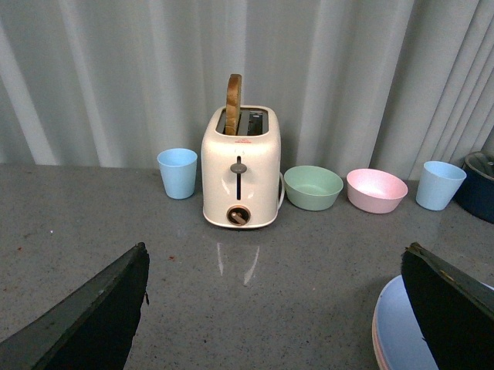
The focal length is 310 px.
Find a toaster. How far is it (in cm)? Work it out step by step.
Pixel: (241, 162)
Edges: (201, 168), (279, 165)
Size in the image = √((279 - 201)² + (168 - 165)²) = 78 px
Actual size ≈ 12.4 cm
Depth = focal length × actual size / size in the image = 310 × 12.4 / 78 = 49.3 cm
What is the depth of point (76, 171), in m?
0.726
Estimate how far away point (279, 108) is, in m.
0.675
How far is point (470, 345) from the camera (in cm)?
7.3
